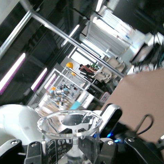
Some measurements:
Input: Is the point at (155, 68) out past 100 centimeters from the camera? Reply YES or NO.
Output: NO.
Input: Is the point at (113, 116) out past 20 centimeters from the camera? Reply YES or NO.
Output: YES.
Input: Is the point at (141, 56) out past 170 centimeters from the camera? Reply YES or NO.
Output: NO.
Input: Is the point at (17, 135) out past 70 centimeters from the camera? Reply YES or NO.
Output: NO.
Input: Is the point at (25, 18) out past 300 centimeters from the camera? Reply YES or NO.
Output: NO.
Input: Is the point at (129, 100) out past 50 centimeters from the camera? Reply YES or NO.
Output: YES.
